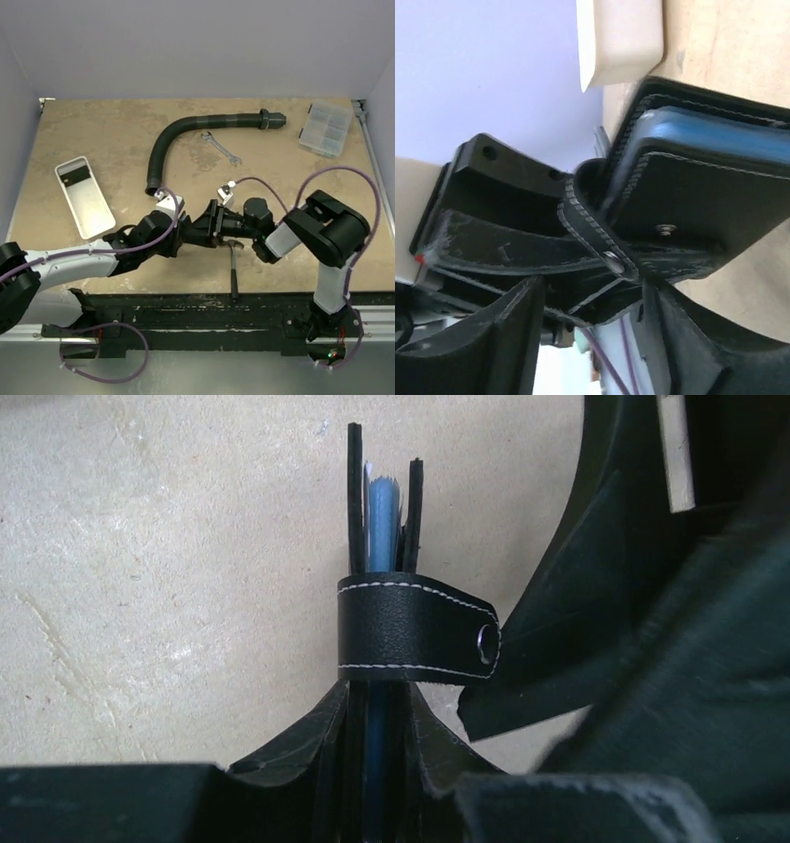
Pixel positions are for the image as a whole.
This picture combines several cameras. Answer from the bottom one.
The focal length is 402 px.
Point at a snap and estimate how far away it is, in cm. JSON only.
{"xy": [486, 640], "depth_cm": 10.4}
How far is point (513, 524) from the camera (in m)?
0.19
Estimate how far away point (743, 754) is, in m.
0.07
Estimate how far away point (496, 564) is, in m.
0.19
